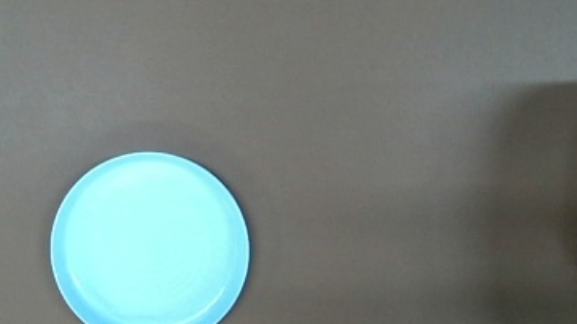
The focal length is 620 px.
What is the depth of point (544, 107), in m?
0.576
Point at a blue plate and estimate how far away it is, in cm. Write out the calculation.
Position in the image: (150, 251)
Opposite edges: (50, 250), (250, 250)
Size in pixels = 250 - 50 = 200 px
Physical size ≈ 18.7 cm
Depth = focal length * physical size / size in pixels = 620 * 18.7 / 200 = 58.0 cm
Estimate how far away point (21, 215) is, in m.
0.587
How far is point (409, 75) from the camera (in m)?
0.571
